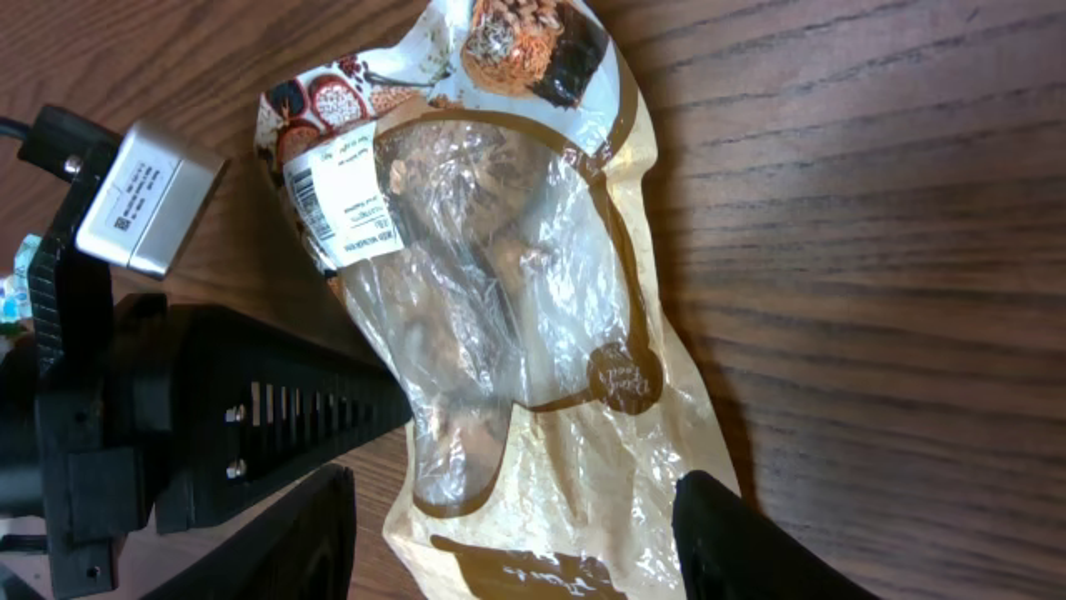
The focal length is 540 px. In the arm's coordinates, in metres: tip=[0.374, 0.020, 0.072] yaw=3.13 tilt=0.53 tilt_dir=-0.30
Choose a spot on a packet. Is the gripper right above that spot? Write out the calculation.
Packet: at (457, 150)
Spot straight below the gripper: (647, 364)
Gap right in the image ≈ -0.054 m
Gap up in the image ≈ 0.057 m
Image right, in the arm's axes = (cos(yaw), sin(yaw)) = (cos(3.13), sin(3.13)) = (-1.000, 0.012)
Image up, in the arm's axes = (-sin(yaw), cos(yaw)) = (-0.012, -1.000)
Move = gap right × image right + gap up × image up = -0.054 × (-1.000, 0.012) + 0.057 × (-0.012, -1.000) = (0.053, -0.058) m
New position = tip + move = (0.374, 0.020) + (0.053, -0.058) = (0.427, -0.038) m
Distance to move = √(0.053² + (-0.058)²) = 0.079 m
Lined up (within 0.02 m)? 0.079 ≥ 0.02, so no
